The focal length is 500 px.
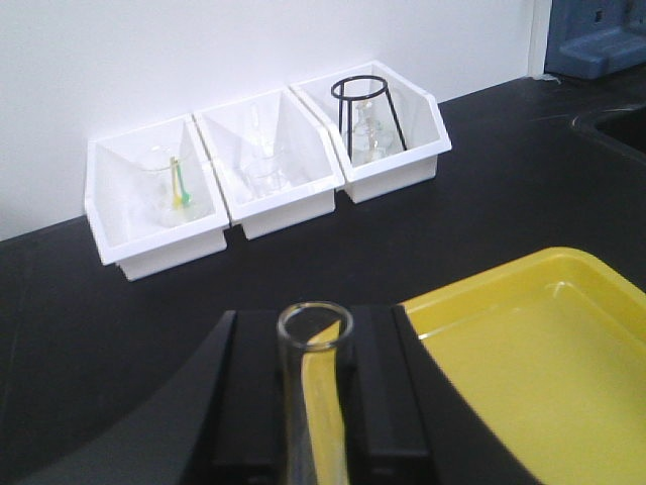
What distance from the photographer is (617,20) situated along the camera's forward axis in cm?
90.5

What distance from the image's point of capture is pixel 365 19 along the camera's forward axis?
77.5cm

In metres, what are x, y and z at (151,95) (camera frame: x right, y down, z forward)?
(-0.232, -0.182, 0.724)

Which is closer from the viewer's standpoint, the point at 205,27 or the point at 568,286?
the point at 568,286

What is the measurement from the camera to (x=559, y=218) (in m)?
0.604

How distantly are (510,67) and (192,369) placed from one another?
3.142 ft

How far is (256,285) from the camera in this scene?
59.0cm

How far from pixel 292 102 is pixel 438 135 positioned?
21.9cm

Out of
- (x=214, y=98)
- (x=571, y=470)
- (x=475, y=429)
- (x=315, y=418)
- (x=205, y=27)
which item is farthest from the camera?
(x=214, y=98)

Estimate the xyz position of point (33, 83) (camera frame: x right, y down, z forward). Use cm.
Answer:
(-36.8, -18.3, 66.4)

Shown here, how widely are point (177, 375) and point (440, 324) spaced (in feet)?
1.444

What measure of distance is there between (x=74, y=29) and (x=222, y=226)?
12.76 inches

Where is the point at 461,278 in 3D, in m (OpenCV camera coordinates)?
(0.165, 0.063, 0.550)

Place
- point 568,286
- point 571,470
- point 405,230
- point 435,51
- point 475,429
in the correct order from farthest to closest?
point 435,51 > point 405,230 > point 568,286 > point 571,470 > point 475,429

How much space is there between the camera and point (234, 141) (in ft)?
2.589

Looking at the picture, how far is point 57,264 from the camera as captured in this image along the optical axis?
2.246ft

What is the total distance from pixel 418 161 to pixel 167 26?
38.8 cm

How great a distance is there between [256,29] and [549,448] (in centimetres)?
62.3

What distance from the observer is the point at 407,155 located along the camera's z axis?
2.151 feet

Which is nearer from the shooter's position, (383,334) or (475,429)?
(475,429)

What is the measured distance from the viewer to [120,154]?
0.739m

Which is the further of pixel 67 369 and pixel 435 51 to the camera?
pixel 435 51

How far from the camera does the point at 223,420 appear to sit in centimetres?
8.3
